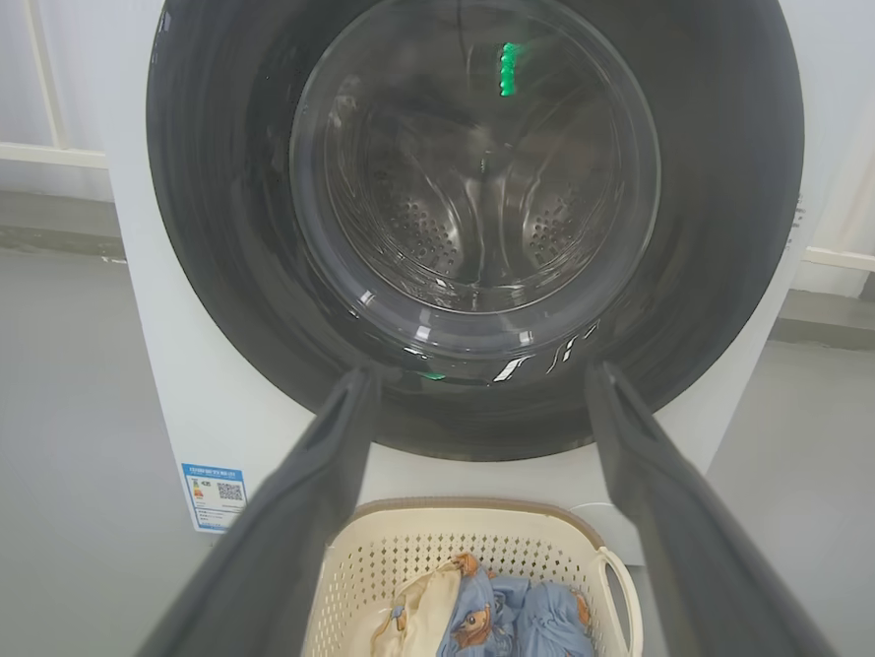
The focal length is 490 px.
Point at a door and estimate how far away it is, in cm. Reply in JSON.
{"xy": [723, 194], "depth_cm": 36.6}
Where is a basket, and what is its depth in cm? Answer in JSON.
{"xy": [475, 543], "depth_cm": 55.6}
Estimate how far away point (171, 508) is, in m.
0.63
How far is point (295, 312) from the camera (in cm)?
42.4
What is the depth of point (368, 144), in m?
0.41
